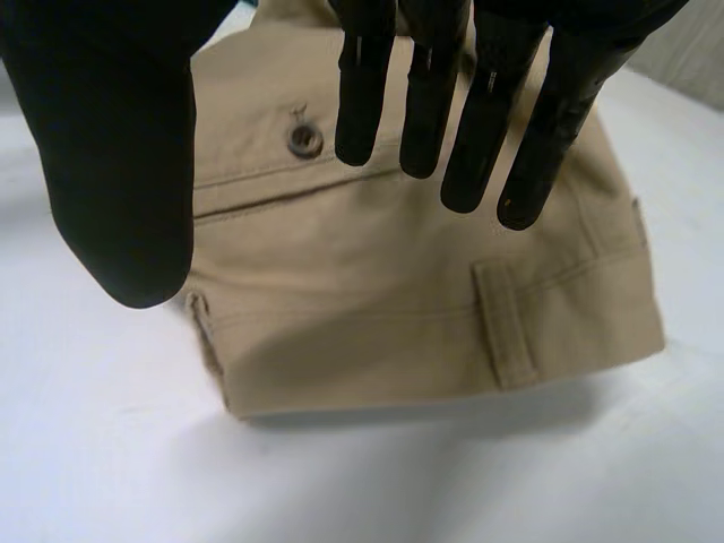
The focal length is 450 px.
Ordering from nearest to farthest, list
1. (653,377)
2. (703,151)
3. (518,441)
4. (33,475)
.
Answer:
(33,475)
(518,441)
(653,377)
(703,151)

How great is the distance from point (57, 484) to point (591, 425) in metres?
0.224

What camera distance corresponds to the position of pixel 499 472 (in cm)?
18.5

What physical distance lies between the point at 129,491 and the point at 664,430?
238 millimetres

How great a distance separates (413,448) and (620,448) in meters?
0.099

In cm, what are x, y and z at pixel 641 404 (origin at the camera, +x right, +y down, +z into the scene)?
(14.3, 6.9, 22.3)

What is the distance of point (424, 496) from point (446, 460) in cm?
1.8

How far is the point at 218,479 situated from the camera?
168mm

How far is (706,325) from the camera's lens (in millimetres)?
274

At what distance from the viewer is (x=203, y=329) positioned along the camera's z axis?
0.211 meters

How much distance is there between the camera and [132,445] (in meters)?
0.172

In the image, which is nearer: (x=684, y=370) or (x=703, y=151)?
(x=684, y=370)

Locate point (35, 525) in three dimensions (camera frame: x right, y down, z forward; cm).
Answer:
(-10.9, 8.8, 15.0)

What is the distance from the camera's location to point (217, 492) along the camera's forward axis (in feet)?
0.542

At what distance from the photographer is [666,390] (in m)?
0.232

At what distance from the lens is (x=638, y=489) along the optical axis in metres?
0.191

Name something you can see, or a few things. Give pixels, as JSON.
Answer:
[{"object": "waistband", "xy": [453, 341]}]

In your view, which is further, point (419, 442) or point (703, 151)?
point (703, 151)
